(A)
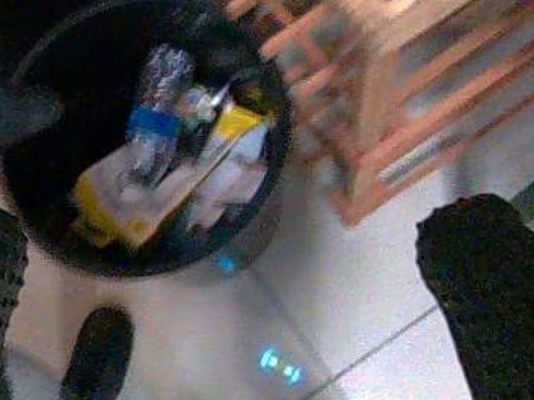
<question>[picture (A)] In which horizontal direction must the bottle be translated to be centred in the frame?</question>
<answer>right</answer>
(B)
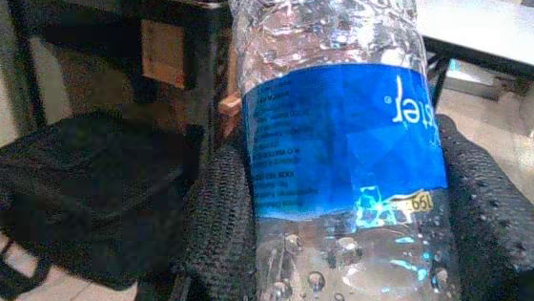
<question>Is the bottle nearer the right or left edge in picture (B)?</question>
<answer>right</answer>
